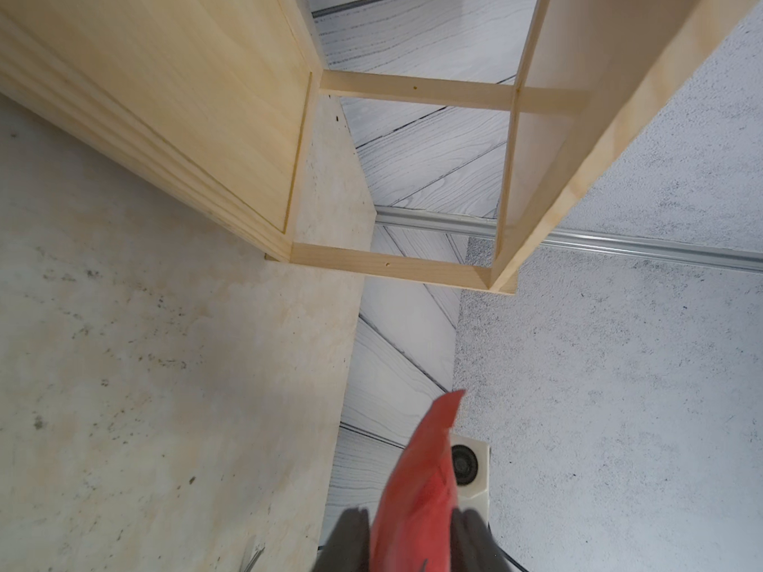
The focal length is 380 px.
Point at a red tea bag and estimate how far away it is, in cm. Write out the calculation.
Position in the image: (411, 526)
Endpoints: (380, 502), (452, 509)
Span in pixels = √((452 - 380)² + (509 - 502)²) = 72 px
Real span ≈ 1.6 cm
Distance from the camera = focal length · real span / span in pixels = 380 · 1.6 / 72 = 8.4 cm
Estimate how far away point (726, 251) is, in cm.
74.0
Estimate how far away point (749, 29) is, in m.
0.370
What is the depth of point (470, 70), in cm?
45.8
